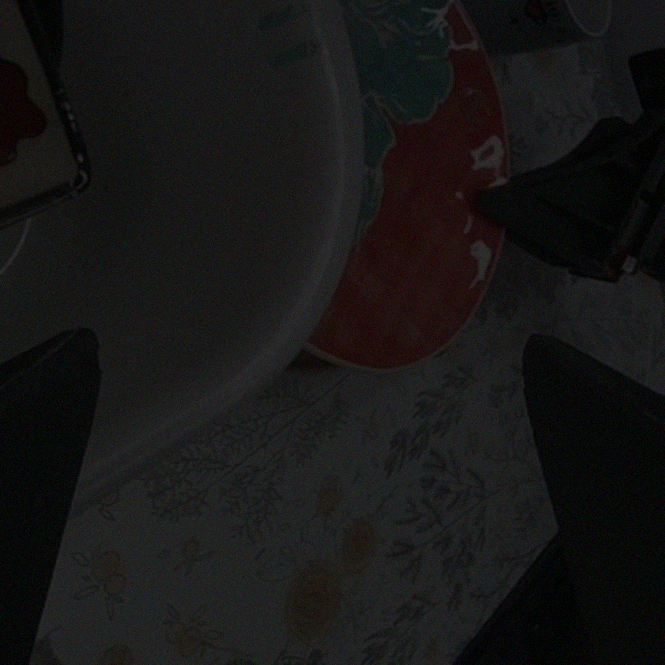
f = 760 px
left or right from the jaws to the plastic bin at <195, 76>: left
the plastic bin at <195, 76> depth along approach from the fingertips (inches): 4.9
